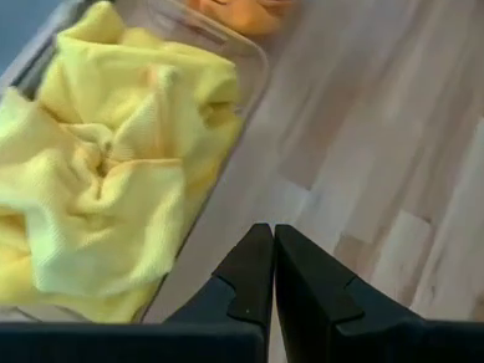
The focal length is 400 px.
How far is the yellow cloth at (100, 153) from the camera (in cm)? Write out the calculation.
Actual span ≈ 22.4 cm
Edges: (27, 304), (157, 38)
Apparent span = √((157 - 27)² + (304 - 38)²) = 296 px
Depth = focal length · actual span / apparent span = 400 · 22.4 / 296 = 30.3 cm
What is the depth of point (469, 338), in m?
0.035
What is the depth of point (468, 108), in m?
0.446
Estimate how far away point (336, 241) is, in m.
0.388
